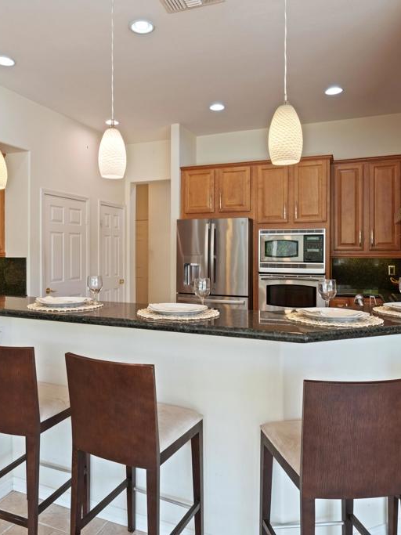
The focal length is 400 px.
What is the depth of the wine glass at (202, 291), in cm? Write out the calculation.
Edge pixels: (201, 277), (201, 304)
Real span ~ 14.4 cm
Span in the image = 304 - 277 = 27 px
Depth = focal length * real span / span in the image = 400 * 14.4 / 27 = 213.3 cm
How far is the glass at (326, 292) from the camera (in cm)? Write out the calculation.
Edge pixels: (327, 278), (327, 306)
Real span ~ 14.3 cm
Span in the image = 306 - 278 = 28 px
Depth = focal length * real span / span in the image = 400 * 14.3 / 28 = 204.3 cm
